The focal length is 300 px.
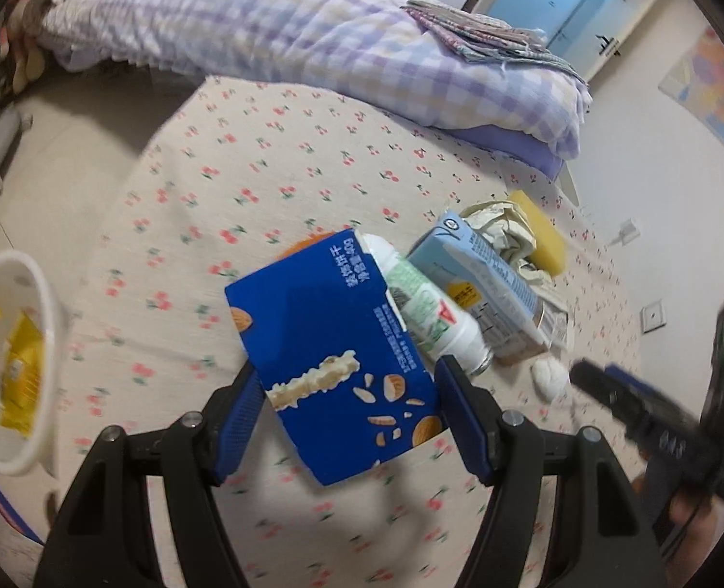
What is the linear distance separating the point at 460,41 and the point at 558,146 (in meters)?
0.178

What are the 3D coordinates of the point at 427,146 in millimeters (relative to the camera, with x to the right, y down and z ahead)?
(75, -164, 299)

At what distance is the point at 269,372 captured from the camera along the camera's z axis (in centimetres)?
10.3

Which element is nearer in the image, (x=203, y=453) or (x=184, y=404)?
(x=203, y=453)

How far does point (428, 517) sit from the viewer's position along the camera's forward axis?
0.150 m

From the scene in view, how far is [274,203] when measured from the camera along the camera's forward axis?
202mm

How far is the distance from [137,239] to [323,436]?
17.8 centimetres

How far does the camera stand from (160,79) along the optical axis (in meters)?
0.537

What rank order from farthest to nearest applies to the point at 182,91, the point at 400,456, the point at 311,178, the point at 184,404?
the point at 182,91 > the point at 311,178 > the point at 400,456 > the point at 184,404

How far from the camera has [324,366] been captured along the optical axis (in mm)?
105

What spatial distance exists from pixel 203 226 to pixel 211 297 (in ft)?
0.173

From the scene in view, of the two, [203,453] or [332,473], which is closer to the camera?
[203,453]

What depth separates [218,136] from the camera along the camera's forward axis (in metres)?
0.215

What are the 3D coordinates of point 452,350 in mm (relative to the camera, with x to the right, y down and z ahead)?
(54, 34, 171)

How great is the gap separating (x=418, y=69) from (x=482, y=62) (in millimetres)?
75

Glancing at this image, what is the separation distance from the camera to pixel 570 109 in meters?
0.239

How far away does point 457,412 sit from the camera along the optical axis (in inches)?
3.50

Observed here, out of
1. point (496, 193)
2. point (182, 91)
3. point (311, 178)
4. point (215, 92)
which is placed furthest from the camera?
point (182, 91)

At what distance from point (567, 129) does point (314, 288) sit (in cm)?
36.7

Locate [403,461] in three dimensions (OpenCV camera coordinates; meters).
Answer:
(0.026, 0.103, 0.162)

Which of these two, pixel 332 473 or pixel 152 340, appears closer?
pixel 332 473

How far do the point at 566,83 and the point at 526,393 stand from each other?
0.367 metres

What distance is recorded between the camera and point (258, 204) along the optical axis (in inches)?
7.79
